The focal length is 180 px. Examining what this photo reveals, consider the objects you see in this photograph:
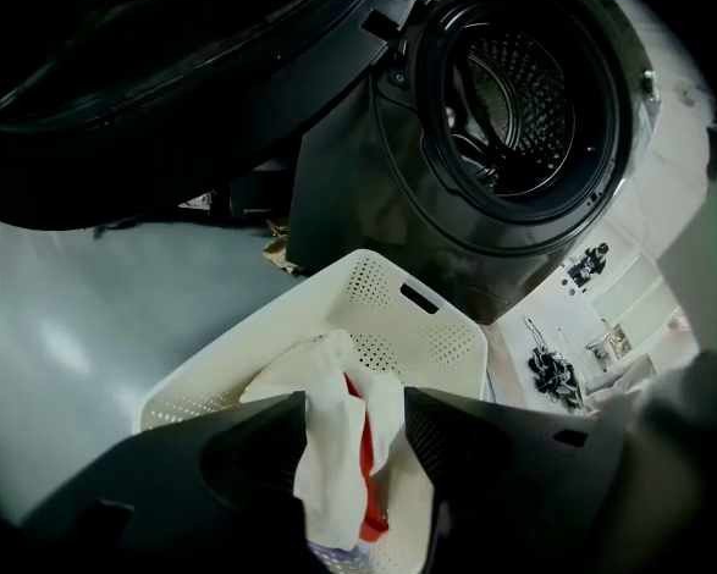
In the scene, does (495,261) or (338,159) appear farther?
(495,261)

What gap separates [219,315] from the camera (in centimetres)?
29.3

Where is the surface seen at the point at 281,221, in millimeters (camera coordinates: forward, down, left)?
(459, -178, 204)

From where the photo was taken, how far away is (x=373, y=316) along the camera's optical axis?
34.0cm

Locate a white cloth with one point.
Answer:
(326,435)

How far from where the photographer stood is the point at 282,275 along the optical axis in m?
0.412

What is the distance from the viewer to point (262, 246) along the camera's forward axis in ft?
1.487

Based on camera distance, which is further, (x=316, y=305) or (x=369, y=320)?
(x=369, y=320)

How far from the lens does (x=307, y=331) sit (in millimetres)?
282

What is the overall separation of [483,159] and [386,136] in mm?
545

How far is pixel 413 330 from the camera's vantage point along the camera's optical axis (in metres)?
0.318

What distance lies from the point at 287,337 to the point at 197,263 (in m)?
0.331

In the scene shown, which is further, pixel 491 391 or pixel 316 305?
pixel 491 391

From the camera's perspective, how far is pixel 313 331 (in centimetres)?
30.0

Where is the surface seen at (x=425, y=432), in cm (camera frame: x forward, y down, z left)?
(6.4, 6.2, -3.0)

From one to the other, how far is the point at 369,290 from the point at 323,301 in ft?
0.294

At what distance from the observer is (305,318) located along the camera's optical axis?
0.258 meters

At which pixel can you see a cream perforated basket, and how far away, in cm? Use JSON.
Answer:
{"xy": [411, 301], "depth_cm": 30.6}
